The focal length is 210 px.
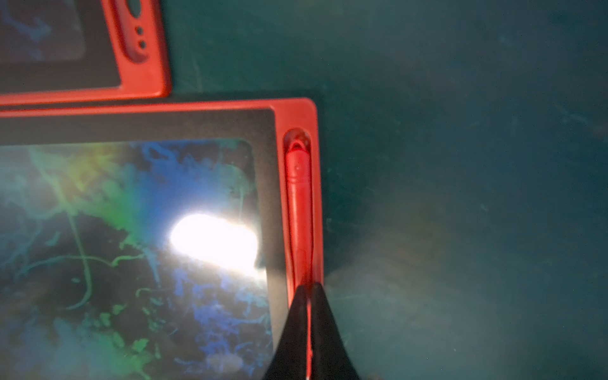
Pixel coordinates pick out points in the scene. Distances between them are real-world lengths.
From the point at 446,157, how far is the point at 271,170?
69mm

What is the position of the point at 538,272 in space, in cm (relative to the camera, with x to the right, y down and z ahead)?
(10.7, 4.1, 9.8)

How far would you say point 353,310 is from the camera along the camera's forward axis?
0.343 ft

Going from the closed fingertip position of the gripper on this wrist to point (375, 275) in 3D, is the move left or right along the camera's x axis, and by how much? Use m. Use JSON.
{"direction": "right", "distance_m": 0.032}

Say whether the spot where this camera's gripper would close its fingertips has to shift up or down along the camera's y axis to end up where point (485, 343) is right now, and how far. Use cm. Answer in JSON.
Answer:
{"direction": "down", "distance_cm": 2.9}

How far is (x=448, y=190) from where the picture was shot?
8.8cm

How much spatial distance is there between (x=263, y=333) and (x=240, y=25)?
12.2 cm

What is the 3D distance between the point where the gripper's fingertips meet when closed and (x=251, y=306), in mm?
26

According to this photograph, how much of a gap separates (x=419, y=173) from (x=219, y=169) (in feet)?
0.26

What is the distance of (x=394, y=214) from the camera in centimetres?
9.1

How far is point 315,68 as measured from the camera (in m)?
0.08

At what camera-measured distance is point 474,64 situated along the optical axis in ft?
0.24

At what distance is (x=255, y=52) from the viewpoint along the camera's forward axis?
2.93 inches

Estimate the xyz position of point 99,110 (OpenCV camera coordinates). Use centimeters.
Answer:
(-7.2, -2.2, 7.5)

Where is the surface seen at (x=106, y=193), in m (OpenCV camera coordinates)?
(-0.079, 0.006, 0.085)

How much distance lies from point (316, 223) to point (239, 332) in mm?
67

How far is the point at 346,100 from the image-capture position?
0.08 meters

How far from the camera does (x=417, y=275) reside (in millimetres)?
99

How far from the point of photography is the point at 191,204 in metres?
0.09

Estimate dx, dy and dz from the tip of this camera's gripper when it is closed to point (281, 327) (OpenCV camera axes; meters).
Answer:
(-0.011, 0.015, 0.006)

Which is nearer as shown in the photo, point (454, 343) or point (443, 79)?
point (443, 79)

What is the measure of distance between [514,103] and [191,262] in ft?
0.46

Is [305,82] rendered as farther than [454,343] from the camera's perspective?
No

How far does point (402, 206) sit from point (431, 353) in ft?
0.27

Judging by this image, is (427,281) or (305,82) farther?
(427,281)
